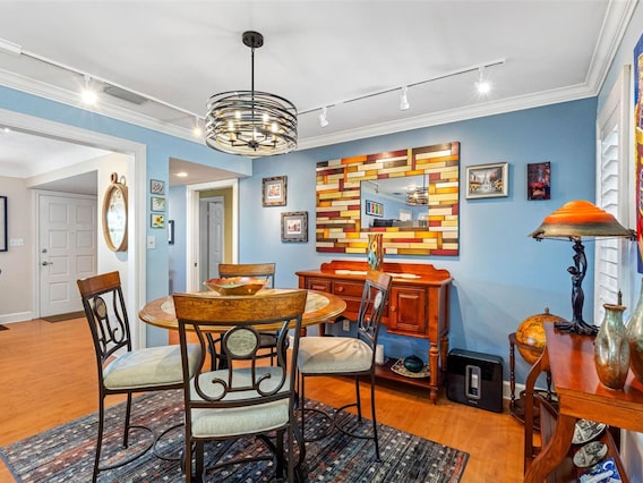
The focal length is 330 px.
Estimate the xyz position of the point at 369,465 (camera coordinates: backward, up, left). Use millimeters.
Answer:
(-1897, -1277, -275)

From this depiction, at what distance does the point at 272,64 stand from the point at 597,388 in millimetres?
2353

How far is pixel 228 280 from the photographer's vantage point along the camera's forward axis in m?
2.30

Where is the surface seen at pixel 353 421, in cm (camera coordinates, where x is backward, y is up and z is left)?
(-237, -128, -23)

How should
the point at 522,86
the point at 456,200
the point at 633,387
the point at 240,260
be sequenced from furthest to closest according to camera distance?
the point at 240,260 → the point at 456,200 → the point at 522,86 → the point at 633,387

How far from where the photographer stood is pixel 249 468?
187cm

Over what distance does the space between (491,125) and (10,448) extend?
13.4 feet

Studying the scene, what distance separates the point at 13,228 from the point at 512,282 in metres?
6.99

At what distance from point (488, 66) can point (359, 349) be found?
204 cm

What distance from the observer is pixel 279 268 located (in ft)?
13.5

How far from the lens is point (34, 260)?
5.52 meters

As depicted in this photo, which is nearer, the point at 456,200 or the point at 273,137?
the point at 273,137

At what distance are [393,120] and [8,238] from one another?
6071mm

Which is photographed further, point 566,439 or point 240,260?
point 240,260

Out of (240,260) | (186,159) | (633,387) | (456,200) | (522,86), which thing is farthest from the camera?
(240,260)

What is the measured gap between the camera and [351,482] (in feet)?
5.79

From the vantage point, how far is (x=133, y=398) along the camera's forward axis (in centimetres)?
272

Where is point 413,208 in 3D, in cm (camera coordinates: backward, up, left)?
(-317, 32, -88)

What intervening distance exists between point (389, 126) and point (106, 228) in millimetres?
3332

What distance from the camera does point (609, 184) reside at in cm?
208

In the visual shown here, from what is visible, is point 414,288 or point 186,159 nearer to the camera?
point 414,288

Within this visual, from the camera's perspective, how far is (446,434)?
2.22 m

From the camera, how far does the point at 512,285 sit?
2.72m
